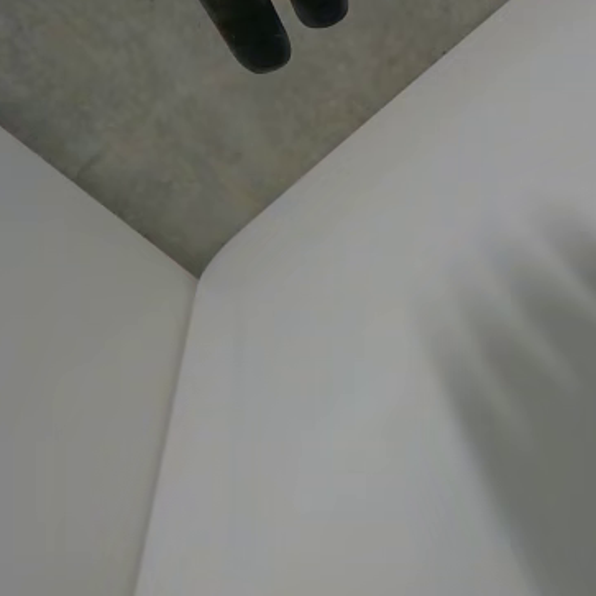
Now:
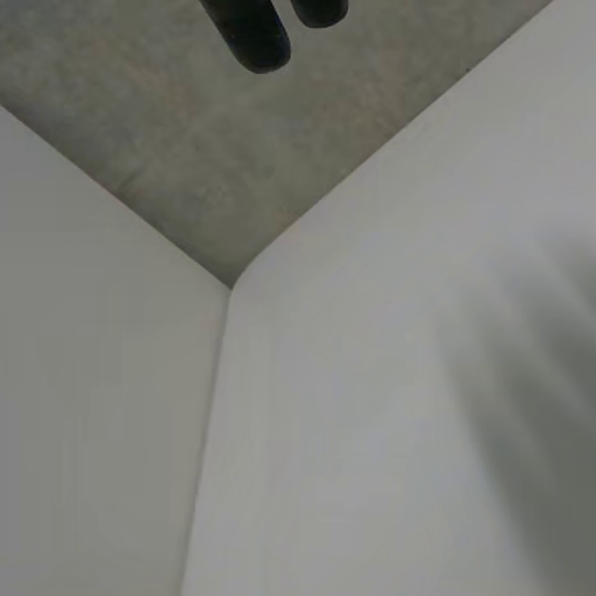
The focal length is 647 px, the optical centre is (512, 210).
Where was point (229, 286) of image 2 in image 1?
[195, 275]
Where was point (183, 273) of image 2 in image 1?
[146, 262]
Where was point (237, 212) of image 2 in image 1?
[204, 199]
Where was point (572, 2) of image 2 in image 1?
out of view
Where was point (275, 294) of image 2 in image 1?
[242, 283]
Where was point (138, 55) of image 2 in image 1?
[96, 33]
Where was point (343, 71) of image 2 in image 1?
[315, 52]
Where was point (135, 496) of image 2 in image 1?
[85, 497]
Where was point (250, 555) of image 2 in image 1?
[207, 558]
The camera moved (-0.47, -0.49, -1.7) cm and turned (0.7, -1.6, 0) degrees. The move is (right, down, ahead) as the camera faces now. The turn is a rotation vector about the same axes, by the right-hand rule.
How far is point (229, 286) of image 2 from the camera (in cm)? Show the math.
Same point in image 1: (195, 275)
Lens distortion: small
Corrected for the turn = (195, 275) rotated by (-0.7, 1.6, 0) degrees = (217, 282)
Disparity in x = 217 - 229 = -12 px
Pixels from centre = 217 - 512 = -295 px
Depth = (focal length * move right - pixels from centre * move ahead) / disparity = (647 * (-0.47) - (-295) * (-1.7)) / (-12) = (-304.09 - 501.5) / (-12) = -805.59 / (-12) = 67.1 cm
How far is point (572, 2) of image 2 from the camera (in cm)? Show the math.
Same point in image 1: out of view, so can't triangulate
Estimated depth: about 62.9 cm
